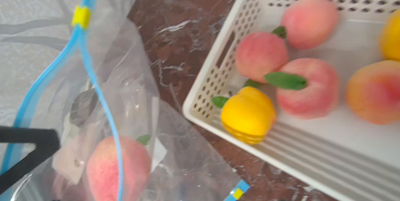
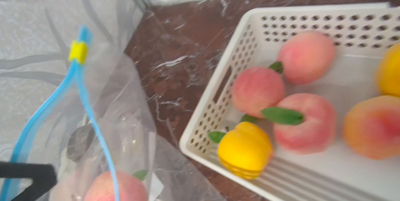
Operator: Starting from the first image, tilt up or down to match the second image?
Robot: up
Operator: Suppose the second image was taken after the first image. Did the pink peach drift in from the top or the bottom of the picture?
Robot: the top
